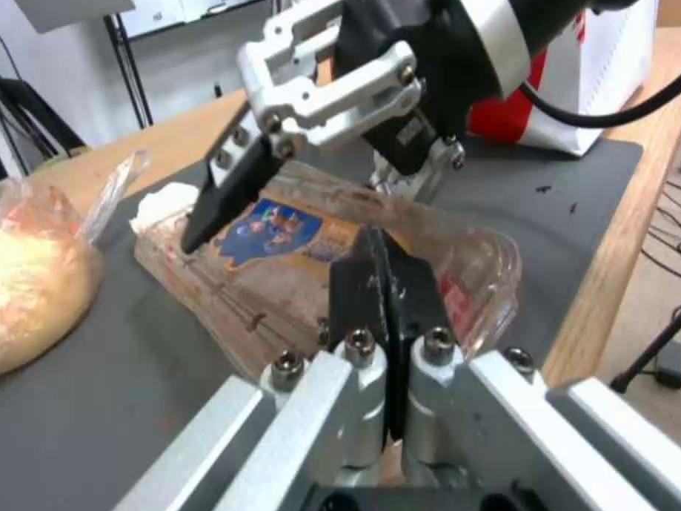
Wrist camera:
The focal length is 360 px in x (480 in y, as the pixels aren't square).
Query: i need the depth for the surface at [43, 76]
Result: The surface at [43, 76] sits about 2.150 m away.
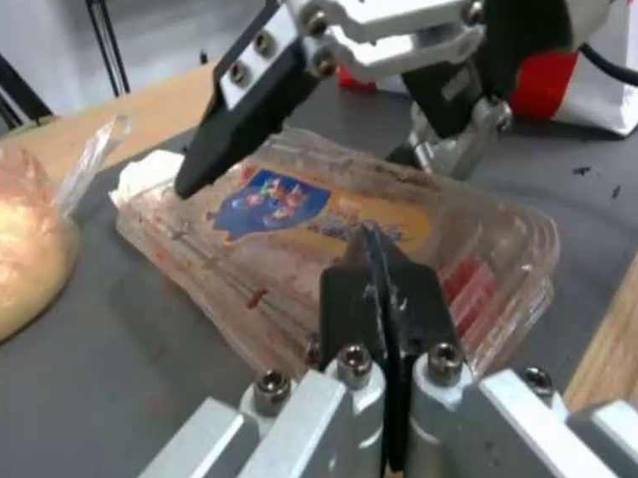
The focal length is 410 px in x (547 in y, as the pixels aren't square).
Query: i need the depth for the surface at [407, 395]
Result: The surface at [407, 395] sits about 0.102 m away.
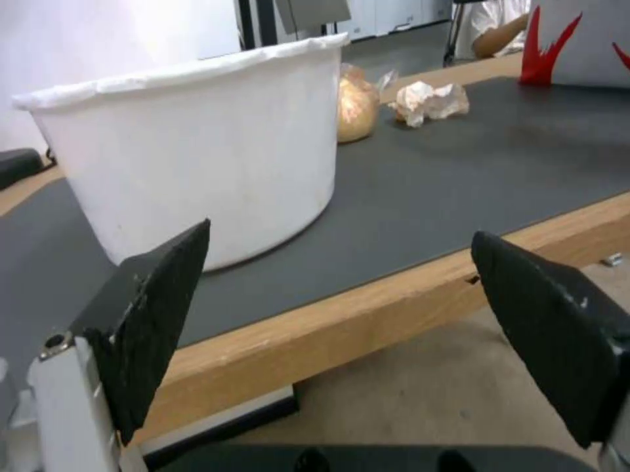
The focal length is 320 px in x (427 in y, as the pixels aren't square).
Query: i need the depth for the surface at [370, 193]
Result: The surface at [370, 193] sits about 0.256 m away.
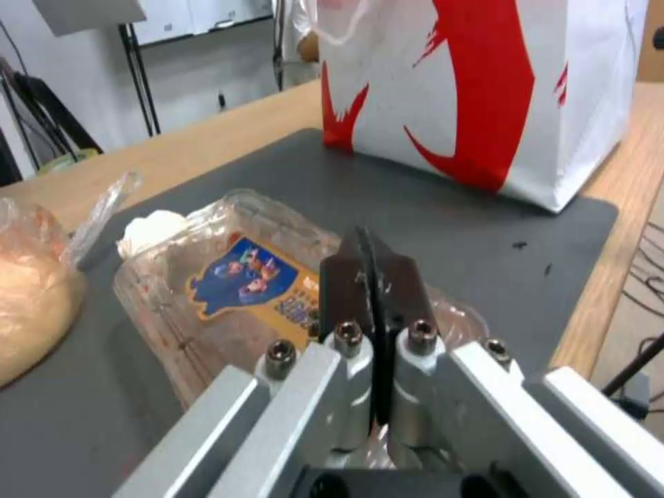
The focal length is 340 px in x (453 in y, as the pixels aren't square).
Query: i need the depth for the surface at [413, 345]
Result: The surface at [413, 345] sits about 0.092 m away.
